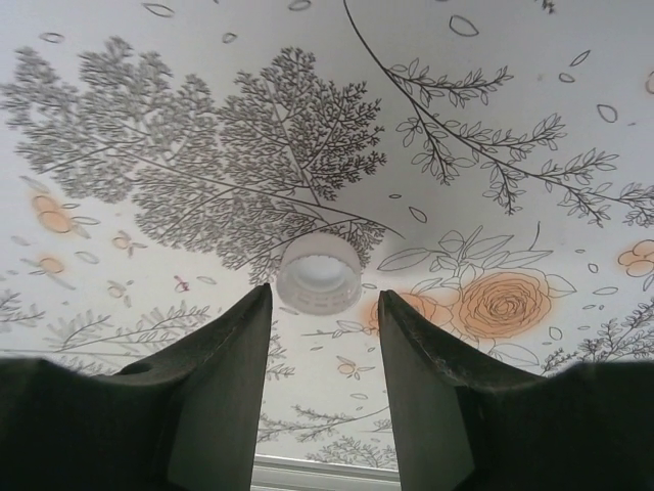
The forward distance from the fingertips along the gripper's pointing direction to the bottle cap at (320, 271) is 1.0 cm.
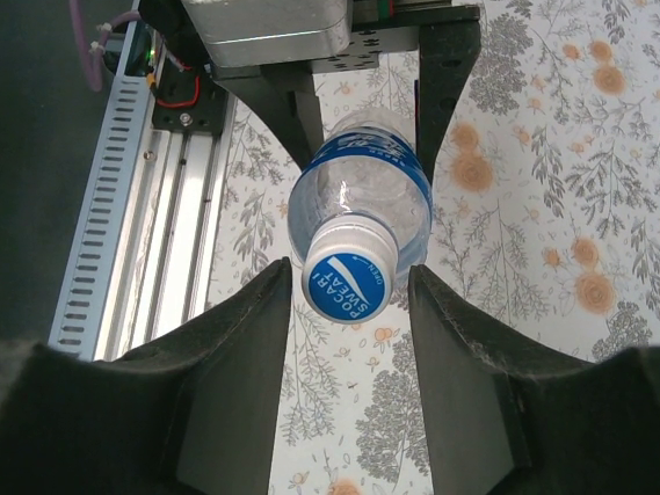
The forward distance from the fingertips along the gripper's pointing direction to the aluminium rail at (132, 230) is 18.5 cm.
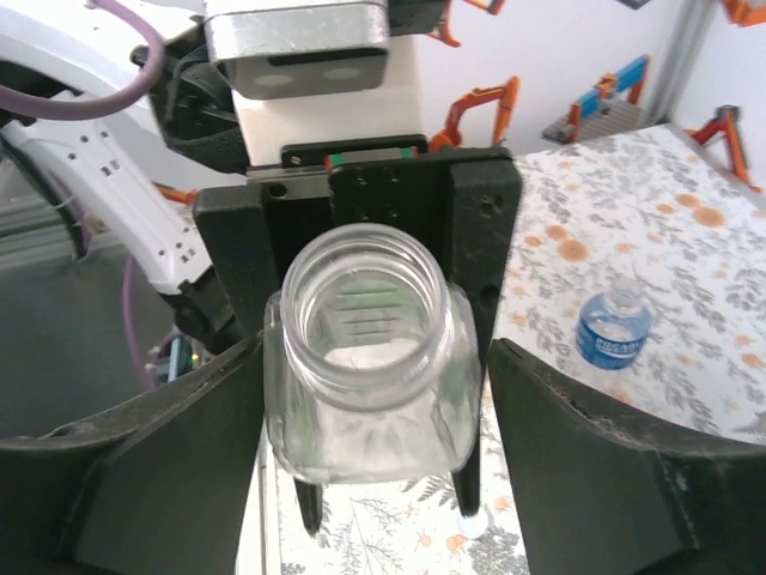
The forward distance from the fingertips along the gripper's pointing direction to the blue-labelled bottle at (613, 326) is 16.3 cm.
